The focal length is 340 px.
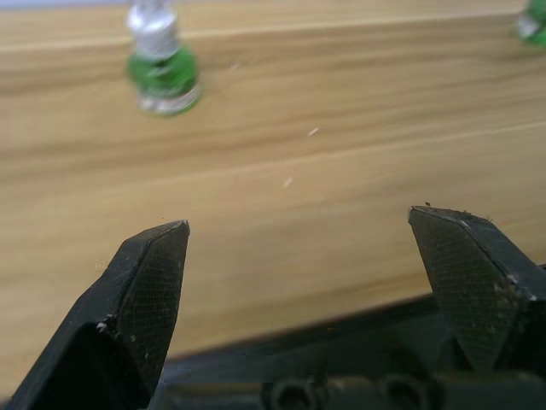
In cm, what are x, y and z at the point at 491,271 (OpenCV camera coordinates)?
(4.4, 1.3, 6.7)

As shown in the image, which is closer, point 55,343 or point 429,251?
point 55,343

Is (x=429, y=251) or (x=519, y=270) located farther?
(x=429, y=251)

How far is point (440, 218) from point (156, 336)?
76mm

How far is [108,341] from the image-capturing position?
60mm

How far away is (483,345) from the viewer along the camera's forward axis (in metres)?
0.07

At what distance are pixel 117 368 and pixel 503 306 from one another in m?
0.07

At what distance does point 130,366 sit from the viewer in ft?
0.21

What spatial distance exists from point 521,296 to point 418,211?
1.75 inches

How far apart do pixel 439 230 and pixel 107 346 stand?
0.08m

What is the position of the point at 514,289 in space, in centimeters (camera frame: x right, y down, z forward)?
(4.4, 1.5, 6.1)

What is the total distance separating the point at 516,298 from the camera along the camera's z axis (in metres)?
0.06

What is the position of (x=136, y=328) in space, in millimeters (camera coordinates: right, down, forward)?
(-27, 24, 66)

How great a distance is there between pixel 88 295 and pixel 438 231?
8.4 centimetres

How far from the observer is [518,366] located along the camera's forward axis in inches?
2.48

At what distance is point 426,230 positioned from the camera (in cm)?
9.7

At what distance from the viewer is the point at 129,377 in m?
0.07

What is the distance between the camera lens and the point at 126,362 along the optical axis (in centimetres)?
6.4

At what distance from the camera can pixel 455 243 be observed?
0.08 m
